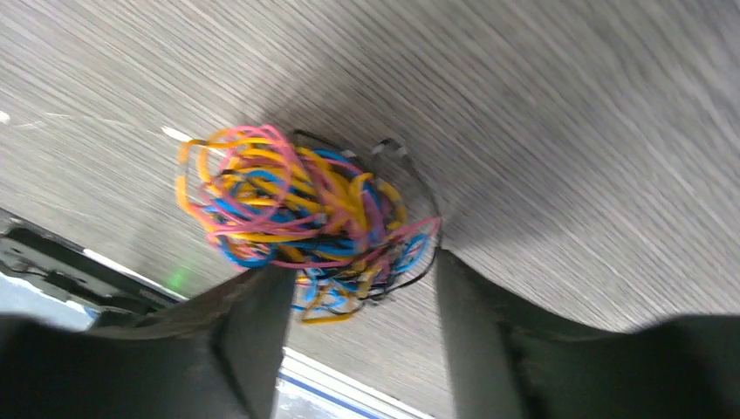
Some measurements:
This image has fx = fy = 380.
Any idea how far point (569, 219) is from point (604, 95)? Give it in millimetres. 47 mm
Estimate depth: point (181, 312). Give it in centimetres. 8.0 cm
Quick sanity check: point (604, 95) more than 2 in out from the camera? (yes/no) Yes
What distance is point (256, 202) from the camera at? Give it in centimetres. 12.0 cm
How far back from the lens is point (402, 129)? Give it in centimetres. 11.8 cm
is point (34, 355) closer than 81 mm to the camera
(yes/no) Yes
